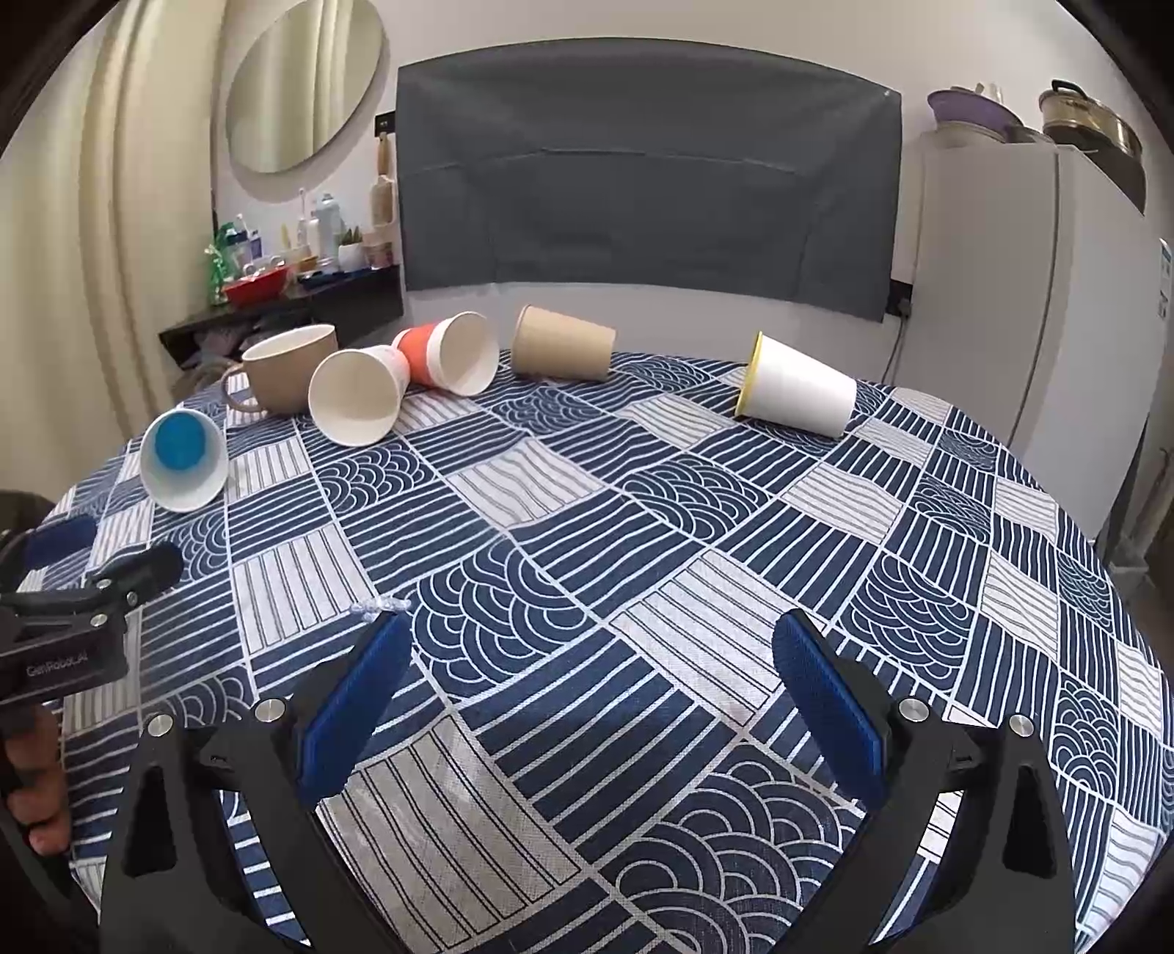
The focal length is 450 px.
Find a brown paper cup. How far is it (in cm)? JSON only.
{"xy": [552, 346], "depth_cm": 39.0}
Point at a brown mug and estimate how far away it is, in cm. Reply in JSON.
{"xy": [279, 365], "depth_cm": 32.5}
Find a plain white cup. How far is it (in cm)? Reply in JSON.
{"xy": [360, 385], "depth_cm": 30.7}
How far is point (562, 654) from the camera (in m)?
0.176
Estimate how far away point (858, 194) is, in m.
0.711
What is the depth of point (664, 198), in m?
0.798
